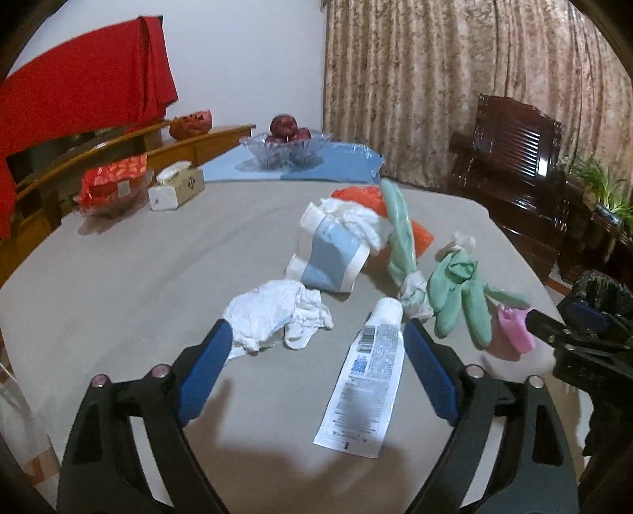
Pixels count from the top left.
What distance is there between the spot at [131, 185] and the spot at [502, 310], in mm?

696 millimeters.

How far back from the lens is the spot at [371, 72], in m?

1.758 meters.

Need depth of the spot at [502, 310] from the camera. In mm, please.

202 millimeters.

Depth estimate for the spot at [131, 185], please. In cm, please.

41.6 centimeters.

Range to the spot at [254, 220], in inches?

15.4 inches.

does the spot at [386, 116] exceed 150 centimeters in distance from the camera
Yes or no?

Yes.

